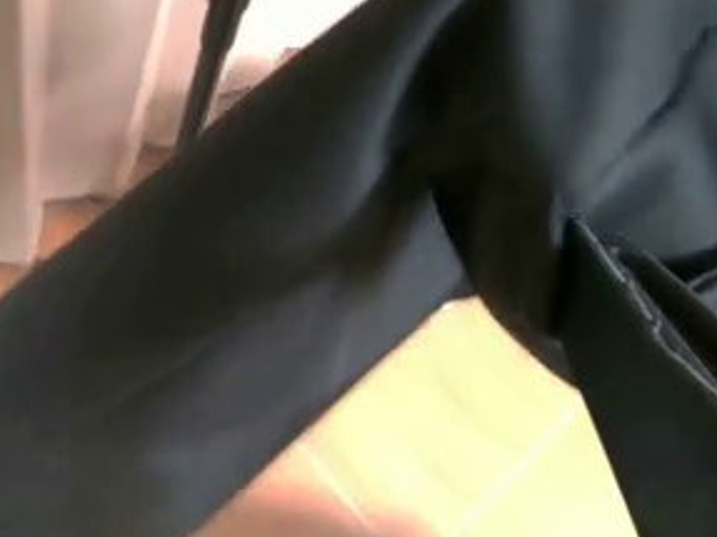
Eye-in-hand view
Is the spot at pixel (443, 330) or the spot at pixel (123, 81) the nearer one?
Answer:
The spot at pixel (123, 81)
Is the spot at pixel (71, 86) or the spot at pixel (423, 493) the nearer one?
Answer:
The spot at pixel (71, 86)
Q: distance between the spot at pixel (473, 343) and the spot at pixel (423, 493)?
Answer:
0.30 metres
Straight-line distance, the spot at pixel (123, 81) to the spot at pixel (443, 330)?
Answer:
0.71 metres
